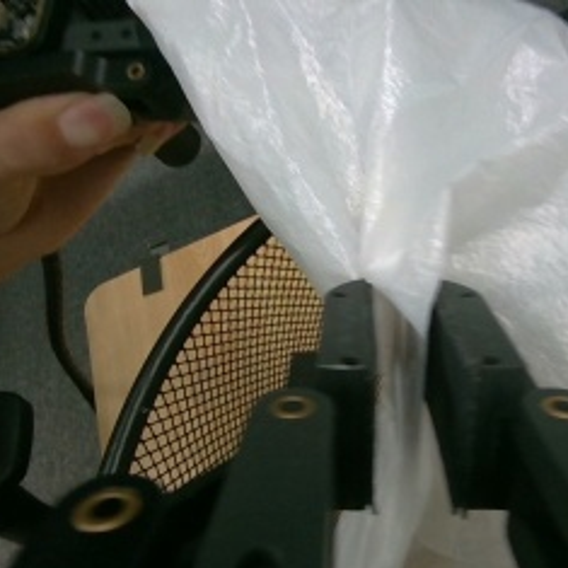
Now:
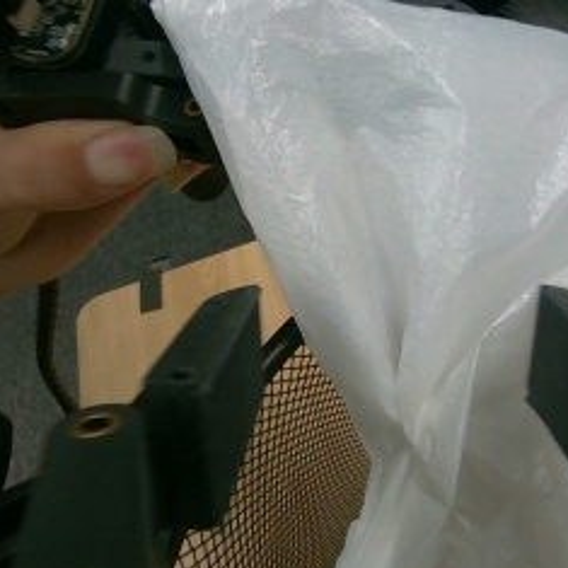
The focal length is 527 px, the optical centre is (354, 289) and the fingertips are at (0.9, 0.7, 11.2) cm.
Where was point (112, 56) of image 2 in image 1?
[67, 39]
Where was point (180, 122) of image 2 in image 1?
[124, 85]
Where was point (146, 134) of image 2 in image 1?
[102, 100]
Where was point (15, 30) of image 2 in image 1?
out of view
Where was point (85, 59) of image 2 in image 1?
[46, 44]
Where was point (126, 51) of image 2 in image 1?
[78, 33]
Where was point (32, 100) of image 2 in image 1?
[8, 83]
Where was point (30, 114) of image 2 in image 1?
[8, 95]
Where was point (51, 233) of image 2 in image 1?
[50, 206]
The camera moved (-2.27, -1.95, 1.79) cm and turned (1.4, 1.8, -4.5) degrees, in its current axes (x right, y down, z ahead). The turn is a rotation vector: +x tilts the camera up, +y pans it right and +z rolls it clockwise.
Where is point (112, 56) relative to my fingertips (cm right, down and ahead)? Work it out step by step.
In image 1: (67, 39)
Lens distortion: small
Corrected for the turn = (67, 39) rotated by (-1.4, -1.8, 4.5) degrees = (69, 28)
Parallax in x = 69 - 112 = -43 px
Pixels from centre = 69 - 354 = -285 px
Depth = (focal length × move right - pixels from centre × move ahead) / parallax = (527 × (-2.27) - (-285) × 1.79) / (-43) = (-1196.29 - (-510.15)) / (-43) = -686.14 / (-43) = 16.0 cm
Right of the camera = (x - centre x) × depth / focal length = (112 - 354) × 16.0 / 527 = -7.3 cm
Down from the camera = (y - centre y) × depth / focal length = (56 - 289) × 16.0 / 527 = -7.1 cm
From the fingertips = (right, down, depth) - fingertips = (-7.3, -7.1, 16.0) - (0.9, 0.7, 11.2) = (-8.2, -7.8, 4.8) cm
Between the fingers? no
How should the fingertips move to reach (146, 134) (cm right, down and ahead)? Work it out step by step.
In image 1: (102, 100)
Lens distortion: small
Corrected for the turn = (102, 100) rotated by (-1.4, -1.8, 4.5) degrees = (99, 92)
Parallax in x = 99 - 146 = -47 px
Pixels from centre = 99 - 354 = -255 px
Depth = (focal length × move right - pixels from centre × move ahead) / parallax = (527 × (-2.27) - (-255) × 1.79) / (-47) = (-1196.29 - (-456.45)) / (-47) = -739.84 / (-47) = 15.7 cm
Right of the camera = (x - centre x) × depth / focal length = (146 - 354) × 15.7 / 527 = -6.2 cm
Down from the camera = (y - centre y) × depth / focal length = (134 - 289) × 15.7 / 527 = -4.6 cm
From the fingertips = (right, down, depth) - fingertips = (-6.2, -4.6, 15.7) - (0.9, 0.7, 11.2) = (-7.1, -5.3, 4.5) cm
Between the fingers? no
